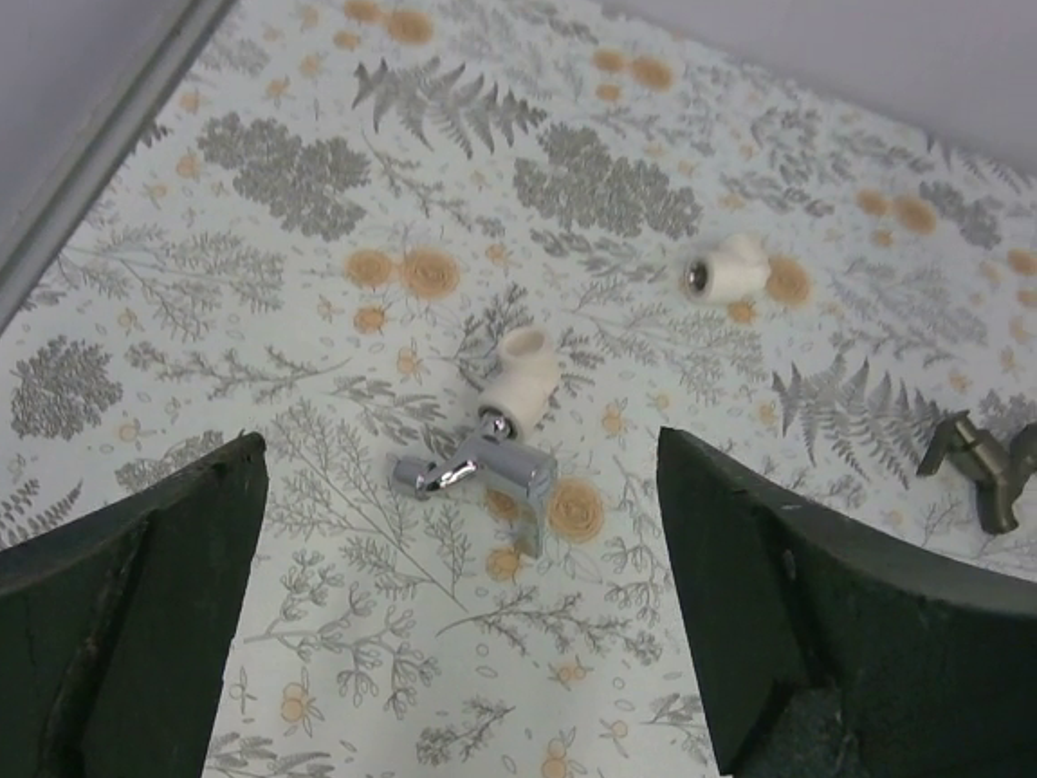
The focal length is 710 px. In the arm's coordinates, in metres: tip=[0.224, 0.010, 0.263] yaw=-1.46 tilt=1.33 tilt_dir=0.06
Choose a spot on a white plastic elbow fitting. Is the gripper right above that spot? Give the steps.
White plastic elbow fitting: pixel (525, 385)
Where the gripper would land: (364, 609)
Offset right in the image ≈ 0.084 m
Offset up in the image ≈ 0.122 m
Image right, in the arm's axes = (cos(yaw), sin(yaw)) = (cos(-1.46), sin(-1.46)) = (0.111, -0.994)
Image up, in the arm's axes = (-sin(yaw), cos(yaw)) = (0.994, 0.111)
Move = offset right × image right + offset up × image up = 0.084 × (0.111, -0.994) + 0.122 × (0.994, 0.111) = (0.131, -0.070) m
Goal = tip + move = (0.224, 0.010) + (0.131, -0.070) = (0.355, -0.060) m
Length of the move = √(0.131² + (-0.070)²) = 0.149 m
Lined up (within 0.02 m)? 0.149 ≥ 0.02, so no
